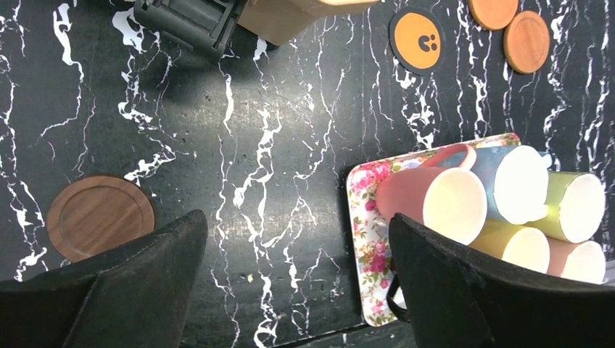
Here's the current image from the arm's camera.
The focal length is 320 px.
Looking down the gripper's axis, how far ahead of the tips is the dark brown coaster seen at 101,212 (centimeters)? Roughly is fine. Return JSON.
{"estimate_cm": 8}
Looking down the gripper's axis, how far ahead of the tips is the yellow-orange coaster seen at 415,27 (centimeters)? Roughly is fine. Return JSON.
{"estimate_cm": 32}
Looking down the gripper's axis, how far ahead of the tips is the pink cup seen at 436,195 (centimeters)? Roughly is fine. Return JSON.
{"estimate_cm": 10}
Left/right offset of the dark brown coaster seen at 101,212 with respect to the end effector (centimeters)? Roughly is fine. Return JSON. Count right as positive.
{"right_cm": -19}
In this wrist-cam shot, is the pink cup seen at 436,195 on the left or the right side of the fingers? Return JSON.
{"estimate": "right"}
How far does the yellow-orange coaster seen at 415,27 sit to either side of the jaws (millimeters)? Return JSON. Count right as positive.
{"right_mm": 147}
